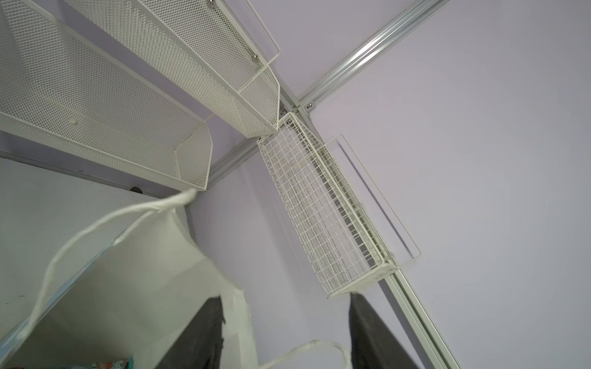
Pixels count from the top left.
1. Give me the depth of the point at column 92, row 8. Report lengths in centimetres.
20.5 centimetres.
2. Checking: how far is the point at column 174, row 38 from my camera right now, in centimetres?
23.4 centimetres.
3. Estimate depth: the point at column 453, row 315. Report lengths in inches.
15.8 inches.
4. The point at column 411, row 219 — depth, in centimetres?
45.7 centimetres.
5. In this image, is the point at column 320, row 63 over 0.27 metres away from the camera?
Yes.
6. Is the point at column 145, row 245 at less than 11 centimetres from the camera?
No.
